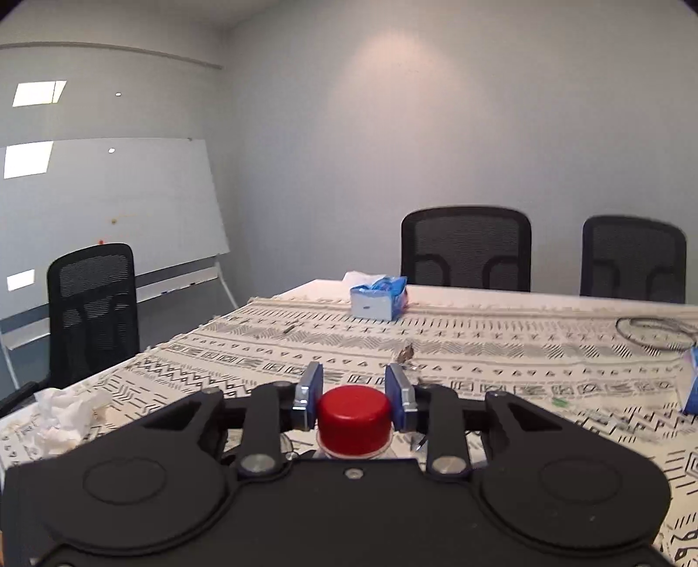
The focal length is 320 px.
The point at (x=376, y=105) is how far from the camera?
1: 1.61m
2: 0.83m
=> 1
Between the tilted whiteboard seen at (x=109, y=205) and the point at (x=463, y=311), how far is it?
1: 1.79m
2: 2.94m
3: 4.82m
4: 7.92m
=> 1
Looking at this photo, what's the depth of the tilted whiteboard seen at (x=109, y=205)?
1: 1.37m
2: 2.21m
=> 1
